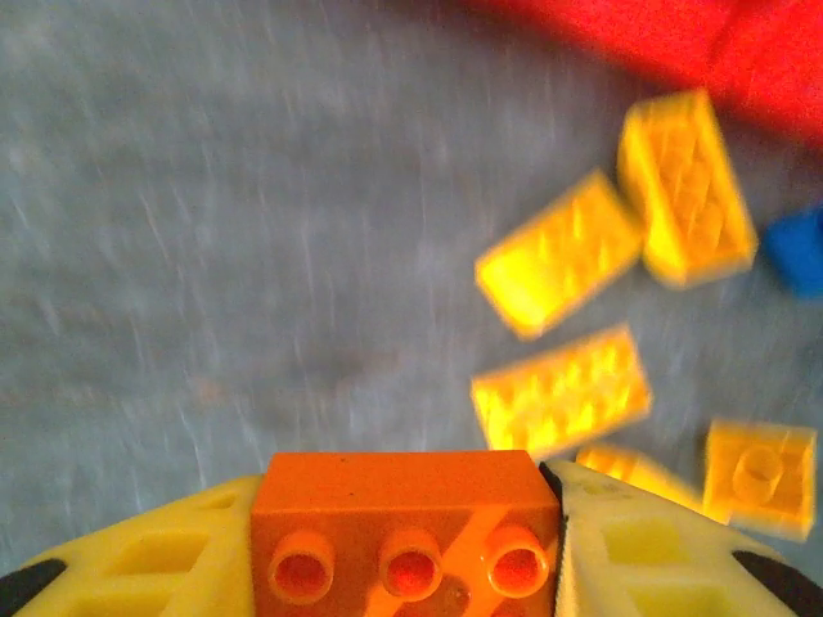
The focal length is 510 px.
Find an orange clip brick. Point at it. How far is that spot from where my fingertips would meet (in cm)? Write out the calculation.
Where the fingertips would meet: at (411, 496), depth: about 9.4 cm
Orange clip brick: at (441, 532), depth: about 7.3 cm
Forward = object depth - fingertip depth = 7.3 - 9.4 = -2.1 cm
Right of the fingertips: about 0.4 cm
Down from the fingertips: about -0.2 cm
Distance = sqrt(forward^2 + right^2 + down^2) = sqrt((-2.1)^2 + 0.4^2 + (-0.2)^2) = 2.1 cm
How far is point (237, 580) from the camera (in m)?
0.067
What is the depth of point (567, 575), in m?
0.072
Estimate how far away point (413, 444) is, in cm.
18.7
